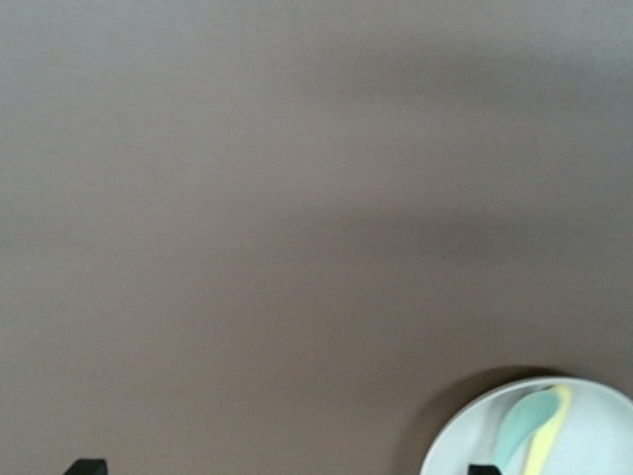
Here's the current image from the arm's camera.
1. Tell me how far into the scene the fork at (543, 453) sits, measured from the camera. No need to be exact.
48 cm.
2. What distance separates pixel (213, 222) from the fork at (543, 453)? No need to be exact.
33 cm.
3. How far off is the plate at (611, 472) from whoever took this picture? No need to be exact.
50 cm.
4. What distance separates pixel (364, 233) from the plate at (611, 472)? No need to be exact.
30 cm.
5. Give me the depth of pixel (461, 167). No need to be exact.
42 cm.
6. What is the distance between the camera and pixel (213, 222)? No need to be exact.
42 cm.
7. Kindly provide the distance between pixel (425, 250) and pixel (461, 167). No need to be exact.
6 cm.
